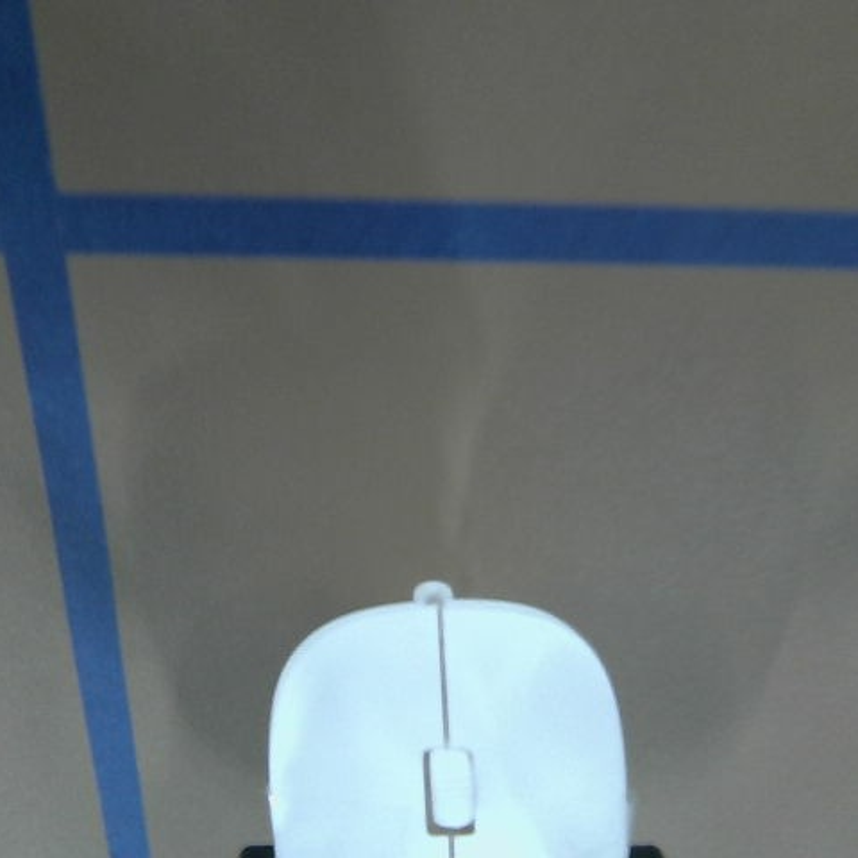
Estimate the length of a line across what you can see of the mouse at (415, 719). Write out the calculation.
Real size ≈ 5.5 cm
Opposite edges: (270, 719), (619, 719)
Size in pixels = 619 − 270 = 349 px
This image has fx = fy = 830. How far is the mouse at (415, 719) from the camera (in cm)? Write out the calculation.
Depth = focal length × real size ÷ size in pixels = 830 × 5.5 ÷ 349 = 13.1 cm
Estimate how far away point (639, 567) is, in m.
0.17
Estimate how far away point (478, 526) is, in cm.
16.2
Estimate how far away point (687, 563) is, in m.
0.17
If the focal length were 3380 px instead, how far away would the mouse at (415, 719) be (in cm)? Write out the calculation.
Depth = focal length × real size ÷ size in pixels = 3380 × 5.5 ÷ 349 = 53.3 cm
